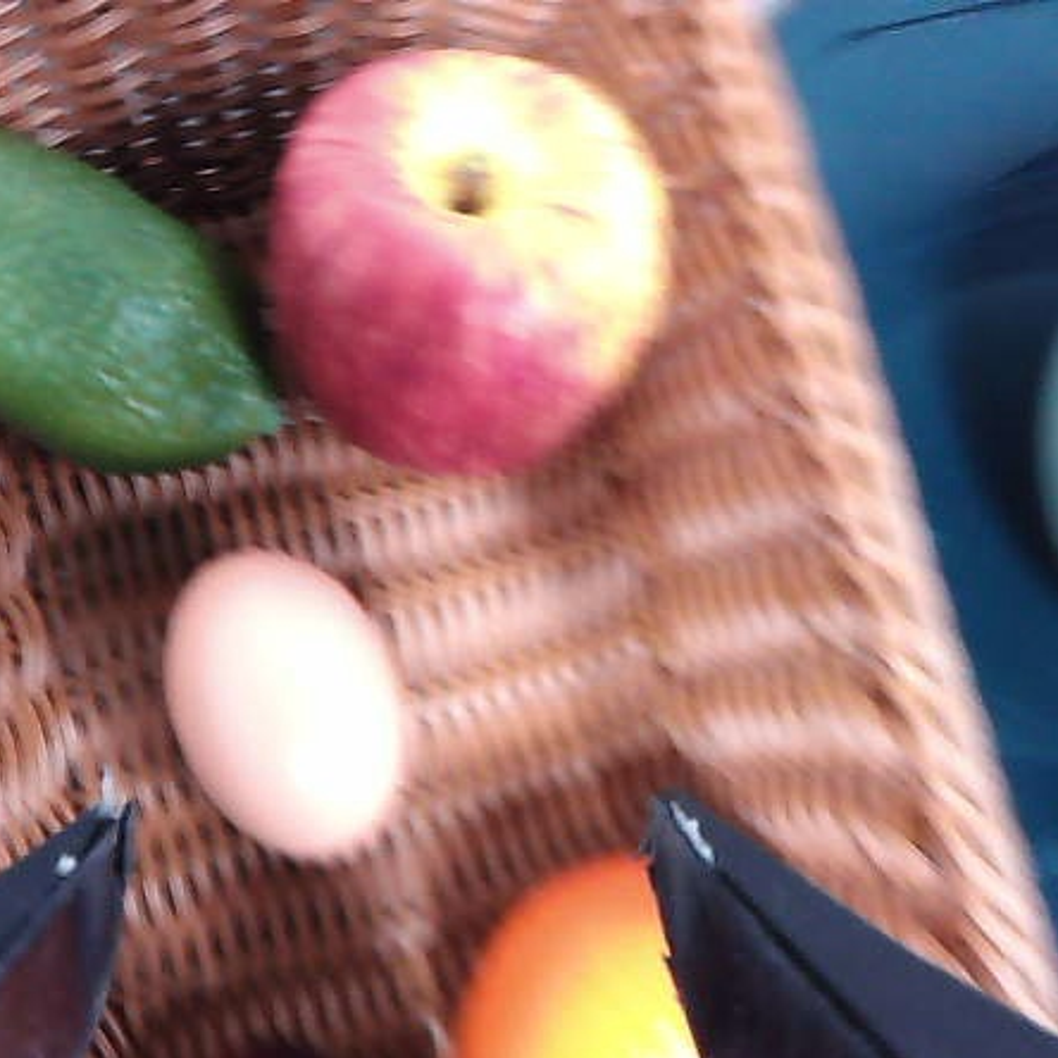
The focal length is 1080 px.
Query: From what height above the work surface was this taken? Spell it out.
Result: twenty-five centimetres
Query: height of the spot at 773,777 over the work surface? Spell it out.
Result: three centimetres
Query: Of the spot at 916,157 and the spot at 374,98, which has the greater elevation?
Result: the spot at 374,98
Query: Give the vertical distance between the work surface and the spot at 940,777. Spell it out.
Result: six centimetres
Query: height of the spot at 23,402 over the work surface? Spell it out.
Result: six centimetres
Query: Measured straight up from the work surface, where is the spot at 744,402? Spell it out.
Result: five centimetres
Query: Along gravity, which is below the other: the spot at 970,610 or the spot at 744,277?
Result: the spot at 970,610
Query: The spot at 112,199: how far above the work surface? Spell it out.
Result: six centimetres
